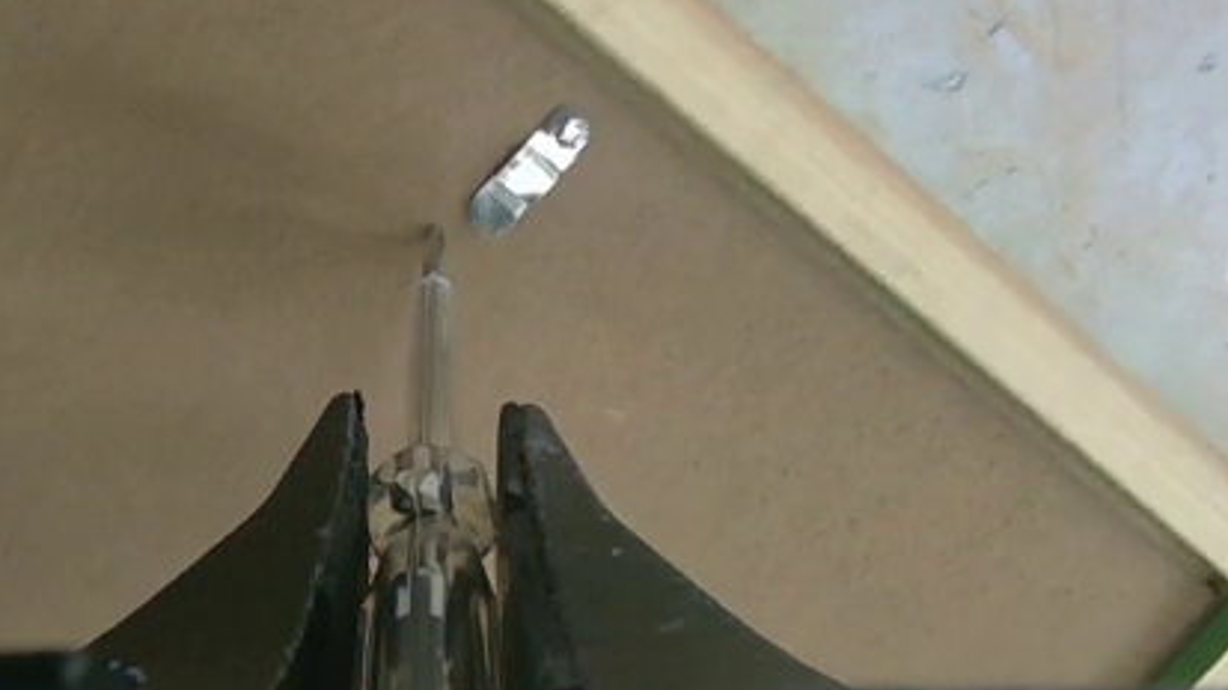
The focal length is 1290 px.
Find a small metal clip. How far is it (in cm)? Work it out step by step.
Position in the image: (521, 182)
Edges: (477, 226), (584, 118)
Apparent size = √((584 − 477)² + (226 − 118)²) = 152 px
Real size ≈ 2.5 cm
Depth = focal length × real size ÷ apparent size = 1290 × 2.5 ÷ 152 = 21.2 cm
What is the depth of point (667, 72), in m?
0.209
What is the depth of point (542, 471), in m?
0.119
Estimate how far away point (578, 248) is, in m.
0.214
